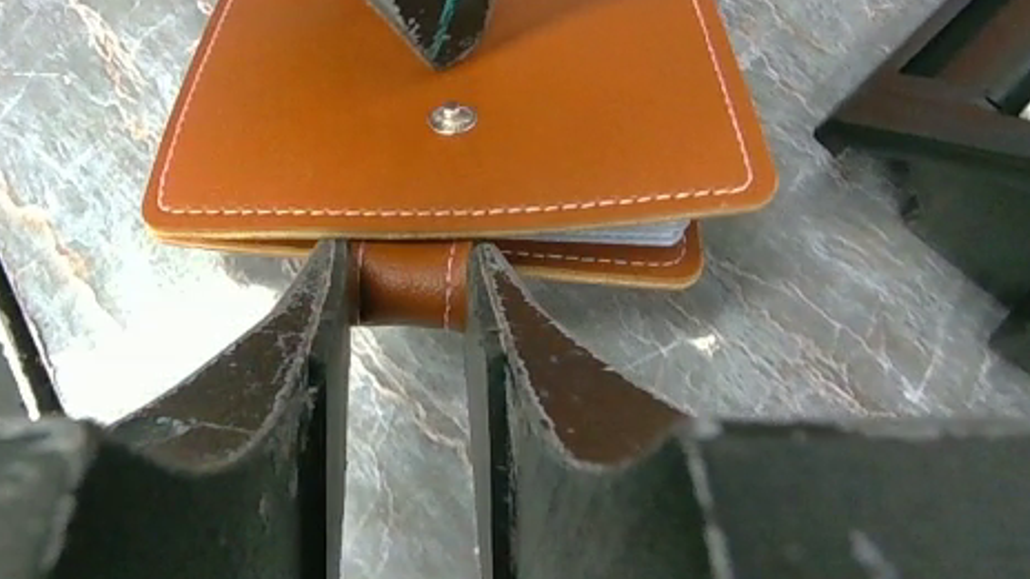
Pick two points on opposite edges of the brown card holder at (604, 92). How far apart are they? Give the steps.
Physical size ≈ 10.5 cm
Edge pixels: (160, 151), (766, 151)
Apparent size = 766 - 160 = 606 px
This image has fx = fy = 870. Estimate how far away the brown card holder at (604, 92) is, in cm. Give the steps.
Depth = focal length × physical size / apparent size = 870 × 10.5 / 606 = 15.1 cm
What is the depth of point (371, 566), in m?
0.17
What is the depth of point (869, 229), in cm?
18.3
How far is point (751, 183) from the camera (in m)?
0.14
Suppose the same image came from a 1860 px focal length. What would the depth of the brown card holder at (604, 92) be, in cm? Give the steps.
Depth = focal length × physical size / apparent size = 1860 × 10.5 / 606 = 32.2 cm
